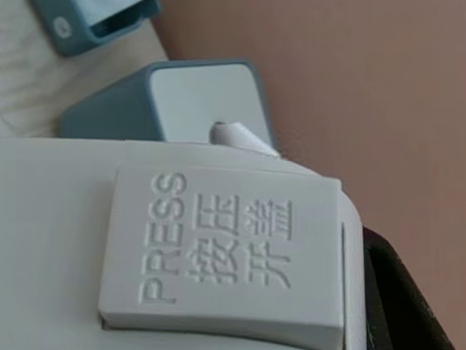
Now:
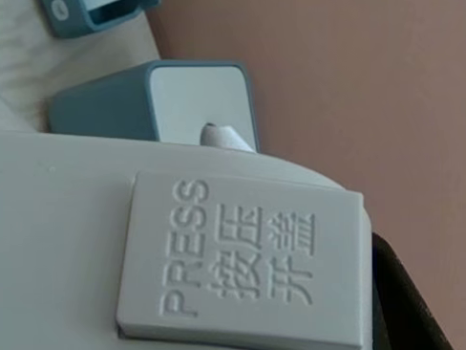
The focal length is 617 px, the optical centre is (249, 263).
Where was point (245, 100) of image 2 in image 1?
[256, 98]
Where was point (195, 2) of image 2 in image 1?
[201, 5]
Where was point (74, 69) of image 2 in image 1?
[84, 85]
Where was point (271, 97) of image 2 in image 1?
[286, 93]
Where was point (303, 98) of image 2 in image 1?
[317, 90]
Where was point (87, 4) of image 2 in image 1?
[88, 19]
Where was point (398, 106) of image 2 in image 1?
[416, 86]
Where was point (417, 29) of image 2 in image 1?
[426, 2]
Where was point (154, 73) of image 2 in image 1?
[154, 75]
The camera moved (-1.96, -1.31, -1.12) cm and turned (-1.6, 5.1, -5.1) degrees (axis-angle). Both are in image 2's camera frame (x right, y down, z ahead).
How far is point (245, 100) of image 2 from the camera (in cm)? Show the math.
In image 1: (256, 98)
Lens distortion: small
With the camera's turn undone = (256, 98) rotated by (1.6, -5.1, 5.1) degrees = (216, 78)
Disparity in x = 216 - 245 = -29 px
Pixels from centre = 216 - 249 = -33 px
Depth = (focal length * move right - pixels from centre * move ahead) / disparity = (617 * (-1.96) - (-33) * (-1.12)) / (-29) = (-1209.32 - 36.96) / (-29) = -1246.28 / (-29) = 43.0 cm
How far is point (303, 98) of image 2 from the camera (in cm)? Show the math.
In image 1: (317, 90)
Lens distortion: small
With the camera's turn undone = (317, 90) rotated by (1.6, -5.1, 5.1) degrees = (278, 77)
Disparity in x = 278 - 303 = -25 px
Pixels from centre = 278 - 249 = 29 px
Depth = (focal length * move right - pixels from centre * move ahead) / disparity = (617 * (-1.96) - 29 * (-1.12)) / (-25) = (-1209.32 - (-32.48)) / (-25) = -1176.84 / (-25) = 47.1 cm
